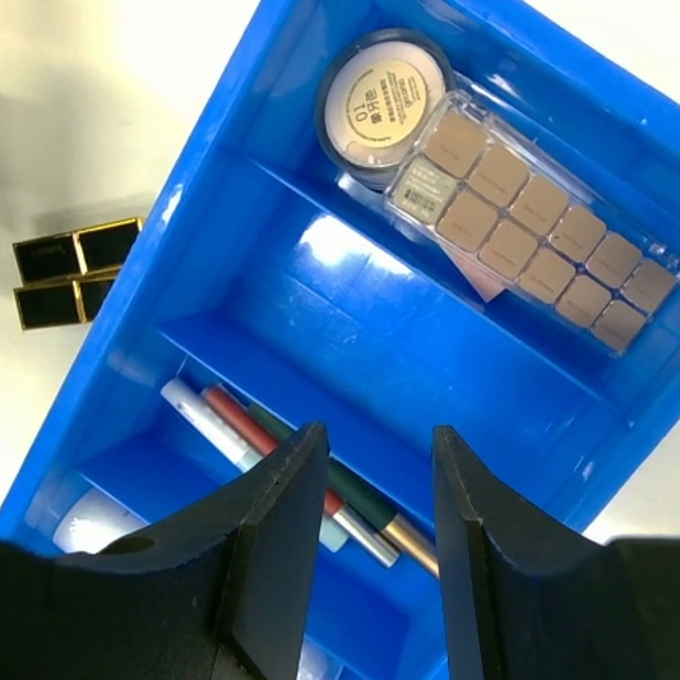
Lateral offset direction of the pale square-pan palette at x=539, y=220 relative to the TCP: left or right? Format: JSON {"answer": "right"}
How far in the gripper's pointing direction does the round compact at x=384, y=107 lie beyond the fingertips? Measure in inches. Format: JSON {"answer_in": 6.0}
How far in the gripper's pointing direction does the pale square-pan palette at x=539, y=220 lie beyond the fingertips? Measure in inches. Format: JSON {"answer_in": 4.5}
